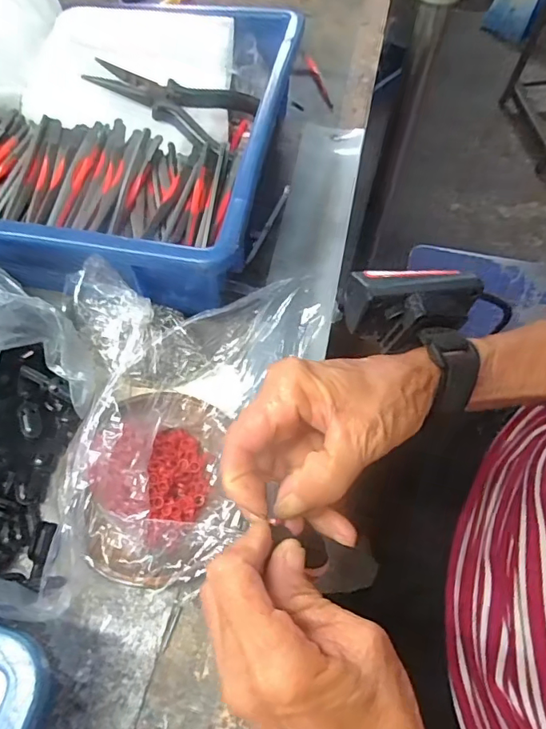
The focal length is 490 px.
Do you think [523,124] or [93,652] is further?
[523,124]

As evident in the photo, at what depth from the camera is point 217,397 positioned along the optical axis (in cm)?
33.1

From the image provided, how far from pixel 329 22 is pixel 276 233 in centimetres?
30.9

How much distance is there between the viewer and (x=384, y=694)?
17.2cm

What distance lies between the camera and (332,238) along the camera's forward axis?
399 mm

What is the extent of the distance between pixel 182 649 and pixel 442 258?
989 mm

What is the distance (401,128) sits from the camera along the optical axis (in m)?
1.492

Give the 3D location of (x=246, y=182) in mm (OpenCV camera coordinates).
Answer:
(-22, -112, 318)

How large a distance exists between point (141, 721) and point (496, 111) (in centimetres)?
166.7

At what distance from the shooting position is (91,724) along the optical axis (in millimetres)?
231

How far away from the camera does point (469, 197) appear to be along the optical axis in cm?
134.9

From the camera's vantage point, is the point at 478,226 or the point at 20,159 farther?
the point at 478,226

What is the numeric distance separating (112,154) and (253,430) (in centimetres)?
24.9

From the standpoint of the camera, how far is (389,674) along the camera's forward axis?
17.7 centimetres

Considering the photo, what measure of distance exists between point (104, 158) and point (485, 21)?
1794 millimetres

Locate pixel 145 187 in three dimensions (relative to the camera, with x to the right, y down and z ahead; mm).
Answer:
(-97, -125, 355)

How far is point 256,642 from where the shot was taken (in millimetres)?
164

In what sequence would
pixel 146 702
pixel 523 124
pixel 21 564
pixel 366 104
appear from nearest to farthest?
pixel 146 702 → pixel 21 564 → pixel 366 104 → pixel 523 124

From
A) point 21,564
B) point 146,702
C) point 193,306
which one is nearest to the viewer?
point 146,702

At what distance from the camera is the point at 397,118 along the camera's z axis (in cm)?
151.7

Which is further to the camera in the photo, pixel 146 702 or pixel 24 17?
pixel 24 17

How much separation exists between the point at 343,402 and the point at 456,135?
1464 millimetres

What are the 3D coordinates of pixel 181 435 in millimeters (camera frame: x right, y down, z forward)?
(-61, 46, 296)
